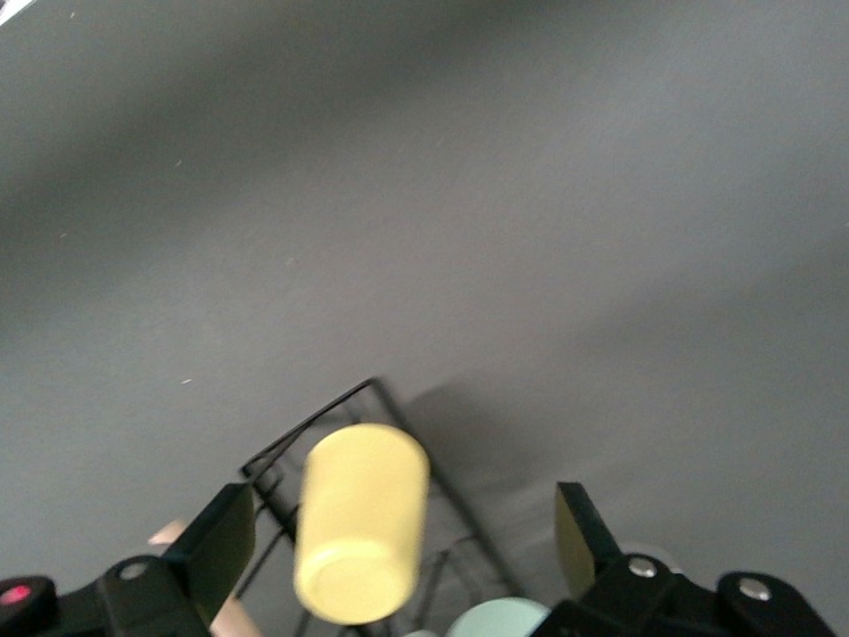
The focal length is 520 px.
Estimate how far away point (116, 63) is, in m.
0.378
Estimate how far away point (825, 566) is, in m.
0.376
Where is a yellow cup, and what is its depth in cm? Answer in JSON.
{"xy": [357, 538], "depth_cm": 24.6}
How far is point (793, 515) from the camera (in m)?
0.373
